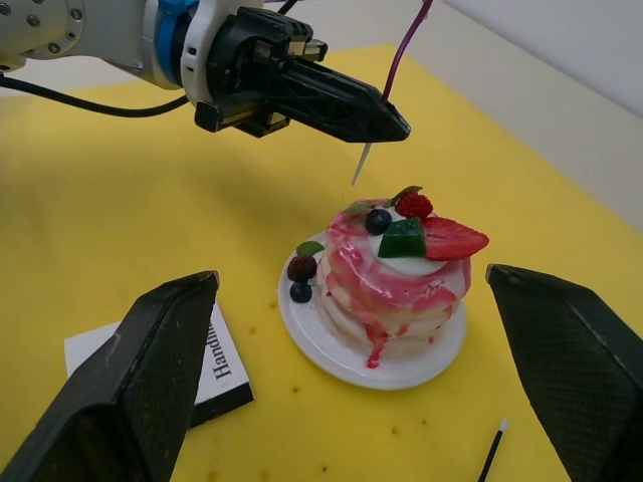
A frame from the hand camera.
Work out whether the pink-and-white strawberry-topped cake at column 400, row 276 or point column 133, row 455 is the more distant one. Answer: The pink-and-white strawberry-topped cake at column 400, row 276
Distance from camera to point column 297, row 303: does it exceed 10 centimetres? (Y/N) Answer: Y
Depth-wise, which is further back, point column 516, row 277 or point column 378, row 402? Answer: Point column 378, row 402
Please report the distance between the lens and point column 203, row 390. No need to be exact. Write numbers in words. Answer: Twenty-one centimetres
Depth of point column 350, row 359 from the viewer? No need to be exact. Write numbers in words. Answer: Twenty-two centimetres
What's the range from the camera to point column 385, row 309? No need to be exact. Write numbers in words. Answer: Twenty centimetres
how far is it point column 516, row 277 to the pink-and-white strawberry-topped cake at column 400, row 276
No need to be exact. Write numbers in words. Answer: Eleven centimetres
